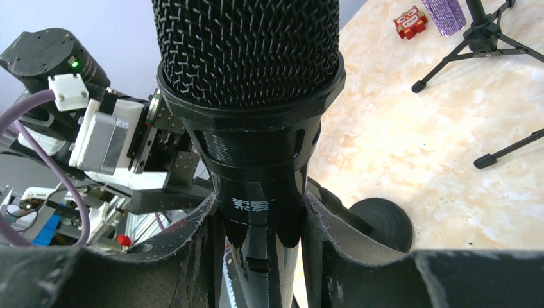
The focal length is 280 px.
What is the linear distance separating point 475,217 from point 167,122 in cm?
36.4

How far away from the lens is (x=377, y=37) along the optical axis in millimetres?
634

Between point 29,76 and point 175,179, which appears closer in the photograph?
point 29,76

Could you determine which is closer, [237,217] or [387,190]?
[237,217]

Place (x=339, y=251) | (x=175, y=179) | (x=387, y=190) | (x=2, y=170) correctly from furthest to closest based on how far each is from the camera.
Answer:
(x=2, y=170), (x=387, y=190), (x=175, y=179), (x=339, y=251)

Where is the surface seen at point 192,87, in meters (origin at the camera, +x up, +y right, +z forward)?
(0.018, -0.022, 0.075)

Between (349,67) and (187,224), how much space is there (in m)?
0.64

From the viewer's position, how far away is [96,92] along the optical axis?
193 mm

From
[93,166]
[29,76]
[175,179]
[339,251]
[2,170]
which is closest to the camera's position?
[339,251]

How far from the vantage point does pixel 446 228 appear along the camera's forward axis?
34.6 centimetres

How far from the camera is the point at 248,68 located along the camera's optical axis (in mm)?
71

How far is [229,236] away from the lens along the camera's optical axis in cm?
12.2

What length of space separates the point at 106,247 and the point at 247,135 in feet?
4.87

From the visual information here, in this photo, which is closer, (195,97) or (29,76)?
(195,97)

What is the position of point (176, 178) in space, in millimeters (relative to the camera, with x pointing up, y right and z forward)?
(-23, -101, 294)

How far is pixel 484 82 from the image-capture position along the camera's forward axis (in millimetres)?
405

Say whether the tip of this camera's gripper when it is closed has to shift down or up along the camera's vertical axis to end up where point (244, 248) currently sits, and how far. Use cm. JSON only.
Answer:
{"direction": "down", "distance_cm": 2.1}

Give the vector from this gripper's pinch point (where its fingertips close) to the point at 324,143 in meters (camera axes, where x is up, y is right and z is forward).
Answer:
(0.047, 0.113, 0.432)

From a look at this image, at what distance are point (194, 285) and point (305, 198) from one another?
6.0 centimetres

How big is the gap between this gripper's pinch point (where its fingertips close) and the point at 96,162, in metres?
0.13

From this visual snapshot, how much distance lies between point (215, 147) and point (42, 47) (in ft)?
0.80

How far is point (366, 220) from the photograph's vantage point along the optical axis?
1.357 ft

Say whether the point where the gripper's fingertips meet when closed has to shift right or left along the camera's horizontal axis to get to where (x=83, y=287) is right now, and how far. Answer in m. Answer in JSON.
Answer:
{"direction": "left", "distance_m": 0.021}

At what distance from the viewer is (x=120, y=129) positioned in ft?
0.64

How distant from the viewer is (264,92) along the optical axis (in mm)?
74

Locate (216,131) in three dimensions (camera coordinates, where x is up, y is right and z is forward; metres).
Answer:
(0.007, -0.016, 0.080)

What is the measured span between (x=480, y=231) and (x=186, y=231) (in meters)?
0.36
